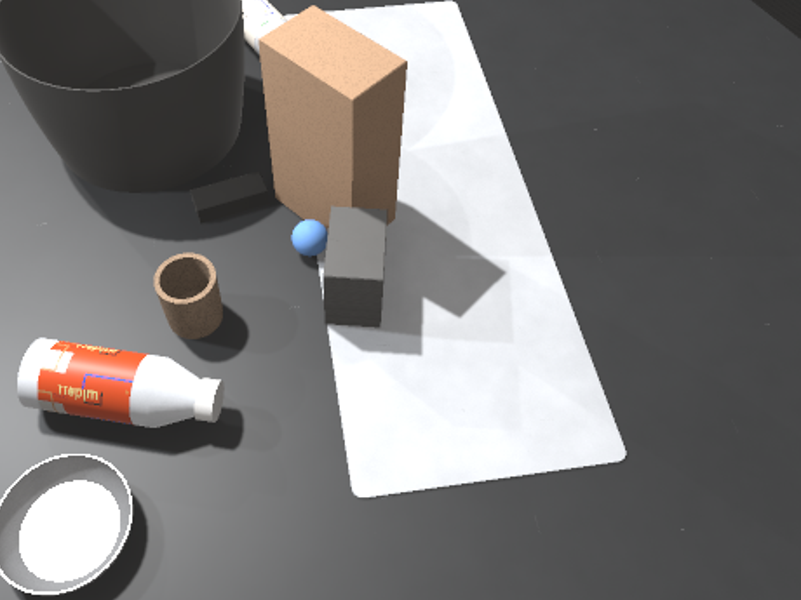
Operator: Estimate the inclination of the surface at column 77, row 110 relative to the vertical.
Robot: 3 degrees
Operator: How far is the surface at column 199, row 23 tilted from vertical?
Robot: 7 degrees
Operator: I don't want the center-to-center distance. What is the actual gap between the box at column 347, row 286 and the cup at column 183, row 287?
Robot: 8.3 centimeters
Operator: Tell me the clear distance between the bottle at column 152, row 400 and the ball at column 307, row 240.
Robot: 13.7 centimeters
